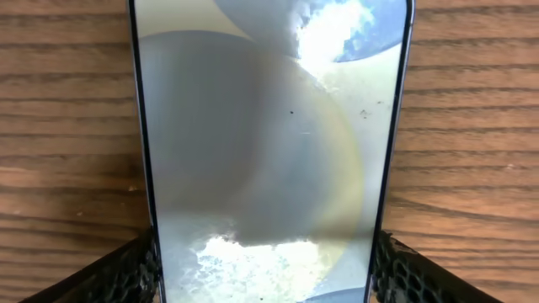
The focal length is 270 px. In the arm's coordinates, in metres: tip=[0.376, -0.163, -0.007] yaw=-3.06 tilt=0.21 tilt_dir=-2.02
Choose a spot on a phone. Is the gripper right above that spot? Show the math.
Phone: at (262, 126)
Where the gripper would land: (266, 245)
Error right in the image ≈ -0.002 m
Error up in the image ≈ 0.043 m
Image right, in the arm's axes = (cos(yaw), sin(yaw)) = (cos(-3.06), sin(-3.06)) = (-0.997, -0.082)
Image up, in the arm's axes = (-sin(yaw), cos(yaw)) = (0.082, -0.997)
Move = error right * image right + error up * image up = -0.002 * (-0.997, -0.082) + 0.043 * (0.082, -0.997) = (0.006, -0.043) m
Target = tip + move = (0.376, -0.163) + (0.006, -0.043) = (0.382, -0.206) m
Distance to move = sqrt(0.006^2 + (-0.043)^2) = 0.043 m
Lined up (within 0.02 m)? 0.043 >= 0.02, so no
